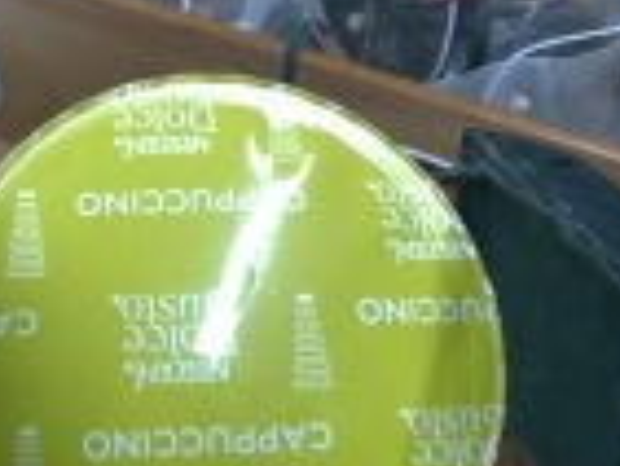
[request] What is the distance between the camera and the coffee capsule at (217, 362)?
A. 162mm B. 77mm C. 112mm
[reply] B
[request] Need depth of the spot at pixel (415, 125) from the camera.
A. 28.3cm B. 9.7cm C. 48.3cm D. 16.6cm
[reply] D
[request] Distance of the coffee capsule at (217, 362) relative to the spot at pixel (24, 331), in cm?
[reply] 1.6cm
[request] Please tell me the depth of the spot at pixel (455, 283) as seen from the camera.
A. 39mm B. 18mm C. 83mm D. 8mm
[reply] C
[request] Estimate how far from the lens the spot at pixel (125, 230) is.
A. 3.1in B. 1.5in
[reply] A
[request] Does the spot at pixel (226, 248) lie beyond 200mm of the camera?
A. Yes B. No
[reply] B
